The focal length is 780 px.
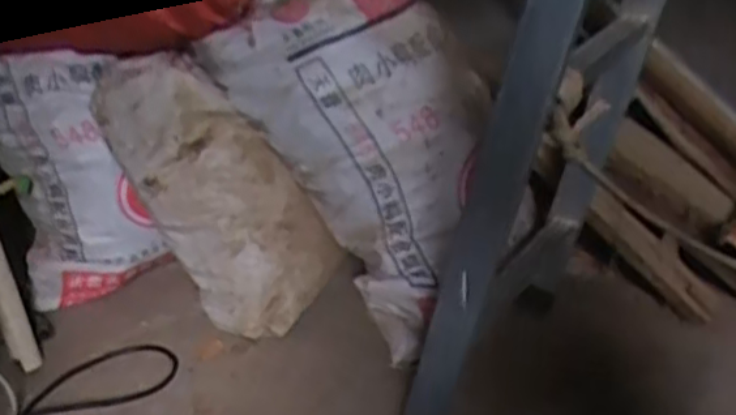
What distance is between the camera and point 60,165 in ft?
4.93

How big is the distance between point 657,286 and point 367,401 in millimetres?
530

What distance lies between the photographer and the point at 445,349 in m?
1.04

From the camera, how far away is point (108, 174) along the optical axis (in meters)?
1.50

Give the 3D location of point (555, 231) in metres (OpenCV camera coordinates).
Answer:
(0.303, 0.039, 1.254)

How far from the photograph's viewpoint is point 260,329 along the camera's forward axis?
1410mm

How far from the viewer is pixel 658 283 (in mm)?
1316

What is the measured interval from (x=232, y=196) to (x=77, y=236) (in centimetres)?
37.7

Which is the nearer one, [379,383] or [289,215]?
[379,383]

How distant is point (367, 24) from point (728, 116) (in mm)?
641

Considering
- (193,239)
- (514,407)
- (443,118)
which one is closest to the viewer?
(514,407)

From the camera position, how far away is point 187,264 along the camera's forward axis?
1.43m

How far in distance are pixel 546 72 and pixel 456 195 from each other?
487 mm

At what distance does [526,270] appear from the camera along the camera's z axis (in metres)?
1.28

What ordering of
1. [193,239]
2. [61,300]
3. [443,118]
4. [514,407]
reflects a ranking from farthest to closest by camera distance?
[61,300], [193,239], [443,118], [514,407]

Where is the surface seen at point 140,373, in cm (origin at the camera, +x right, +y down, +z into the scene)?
(-40.0, 29.2, 136.2)

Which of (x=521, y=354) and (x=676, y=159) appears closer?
(x=521, y=354)

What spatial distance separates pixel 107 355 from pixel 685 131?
112.2cm

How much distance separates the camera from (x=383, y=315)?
53.57 inches

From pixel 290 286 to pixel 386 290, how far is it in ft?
0.65

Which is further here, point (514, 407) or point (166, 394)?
point (166, 394)

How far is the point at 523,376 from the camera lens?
114.4 cm

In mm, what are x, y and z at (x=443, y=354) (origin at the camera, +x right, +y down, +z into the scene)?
(102, 199, 1053)
